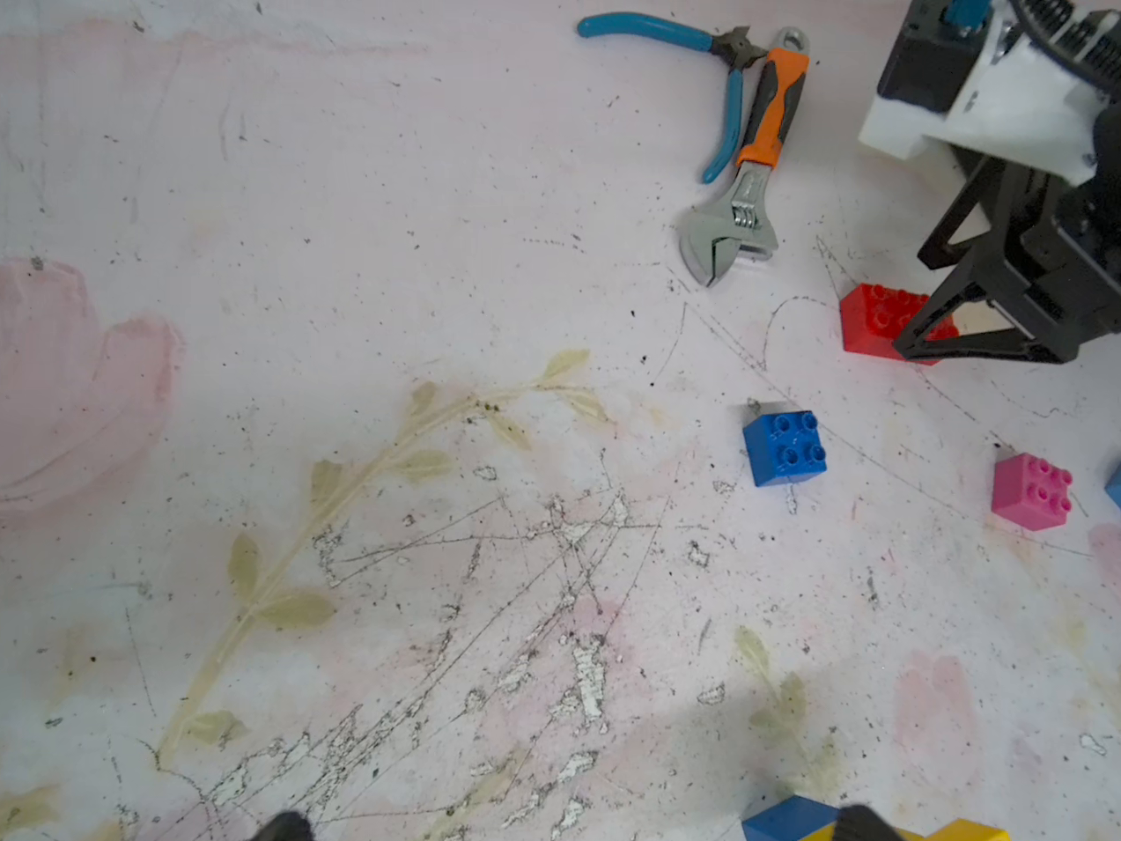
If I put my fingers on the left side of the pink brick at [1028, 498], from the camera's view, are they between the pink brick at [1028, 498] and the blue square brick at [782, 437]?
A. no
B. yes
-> B.
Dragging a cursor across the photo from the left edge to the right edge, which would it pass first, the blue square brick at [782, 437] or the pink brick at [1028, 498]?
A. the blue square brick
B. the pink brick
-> A.
